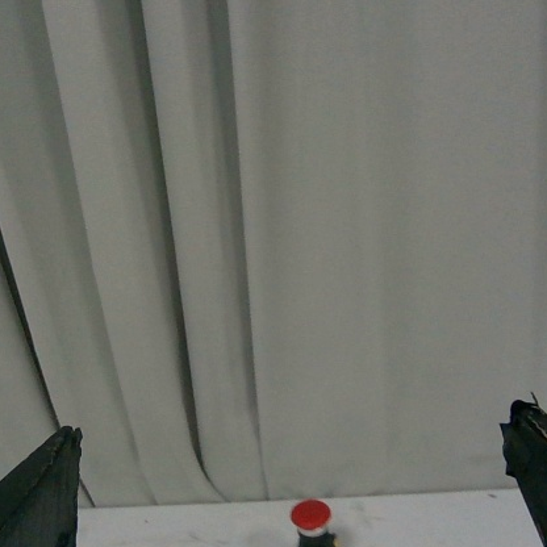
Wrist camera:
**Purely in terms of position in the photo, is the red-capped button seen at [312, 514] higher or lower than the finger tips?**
Lower

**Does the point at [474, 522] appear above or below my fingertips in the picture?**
Below

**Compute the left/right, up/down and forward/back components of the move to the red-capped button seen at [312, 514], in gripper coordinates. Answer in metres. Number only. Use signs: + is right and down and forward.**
(0.068, 0.335, 0.248)

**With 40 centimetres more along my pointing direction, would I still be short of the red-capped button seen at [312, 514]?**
No

